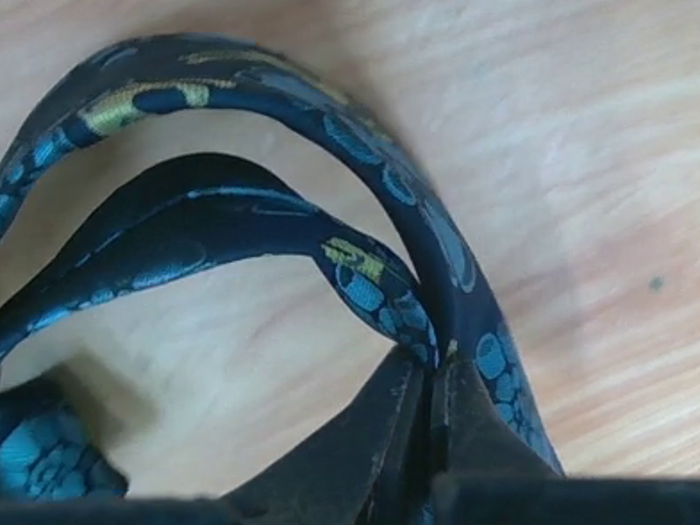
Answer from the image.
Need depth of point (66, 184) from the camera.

20.4 centimeters

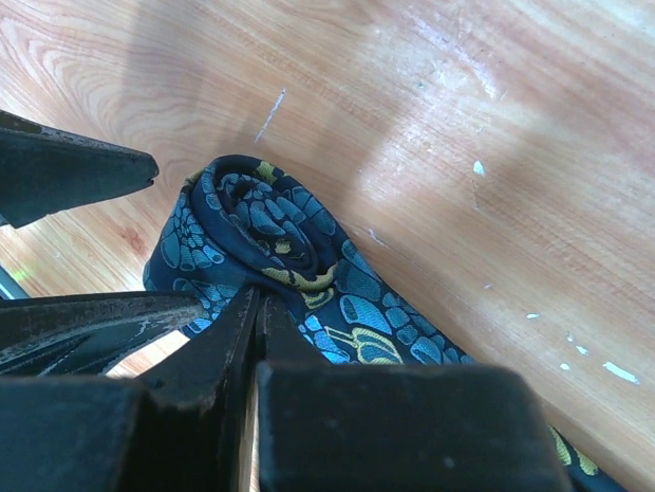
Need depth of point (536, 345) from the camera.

14.6 centimeters

